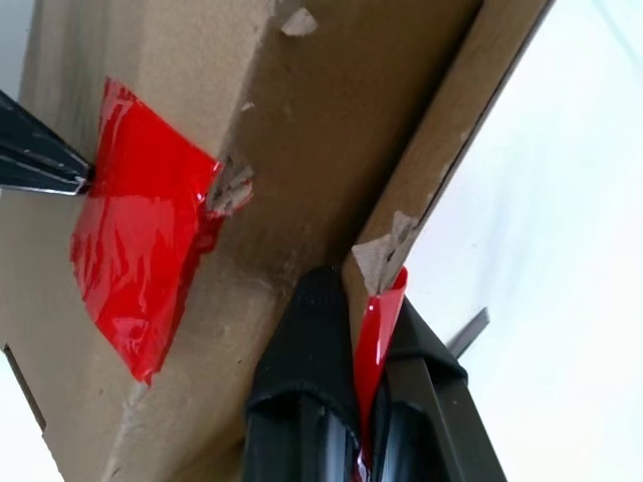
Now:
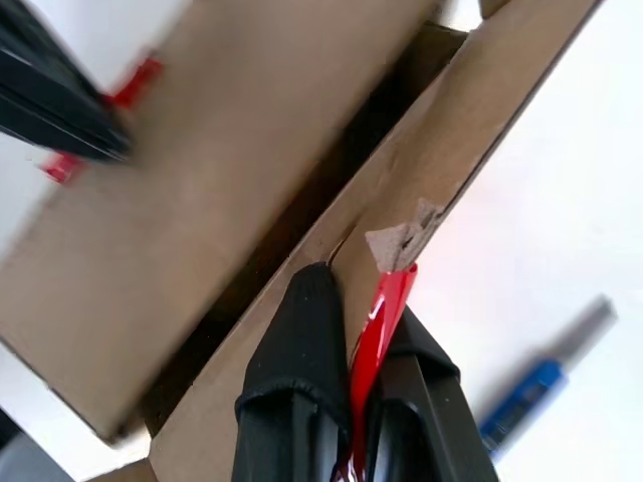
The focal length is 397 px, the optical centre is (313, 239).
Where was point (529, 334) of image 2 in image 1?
hidden
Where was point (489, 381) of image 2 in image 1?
hidden
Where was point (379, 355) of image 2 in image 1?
on the gripper
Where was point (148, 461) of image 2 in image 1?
out of view
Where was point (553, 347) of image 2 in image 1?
hidden
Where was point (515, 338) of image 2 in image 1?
hidden
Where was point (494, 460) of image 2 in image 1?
hidden
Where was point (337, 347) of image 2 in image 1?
on the gripper
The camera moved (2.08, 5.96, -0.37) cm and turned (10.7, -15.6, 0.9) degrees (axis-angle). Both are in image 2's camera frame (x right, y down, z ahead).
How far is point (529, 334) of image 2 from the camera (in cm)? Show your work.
In image 1: hidden, so can't triangulate
Depth by eye ≈ 19.4 cm
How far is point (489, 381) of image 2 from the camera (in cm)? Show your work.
In image 1: hidden, so can't triangulate
Depth by eye ≈ 19.6 cm
